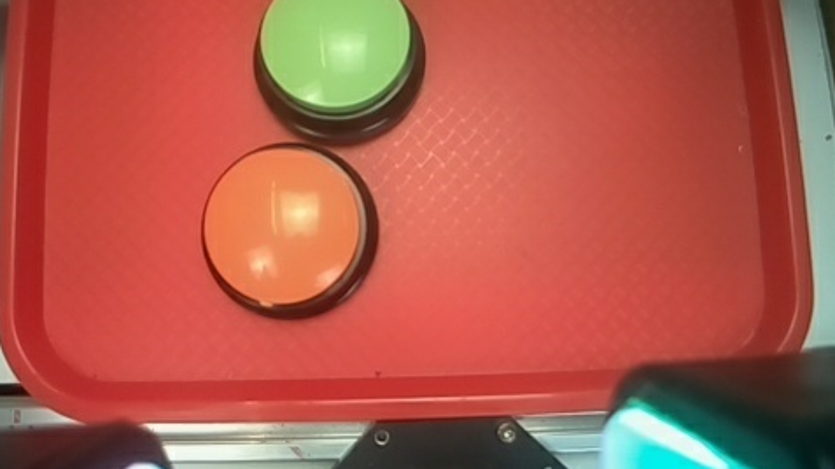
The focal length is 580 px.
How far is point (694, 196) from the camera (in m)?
0.30
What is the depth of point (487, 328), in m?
0.29
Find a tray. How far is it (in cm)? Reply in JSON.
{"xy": [603, 261], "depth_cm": 29.4}
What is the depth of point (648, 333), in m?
0.29
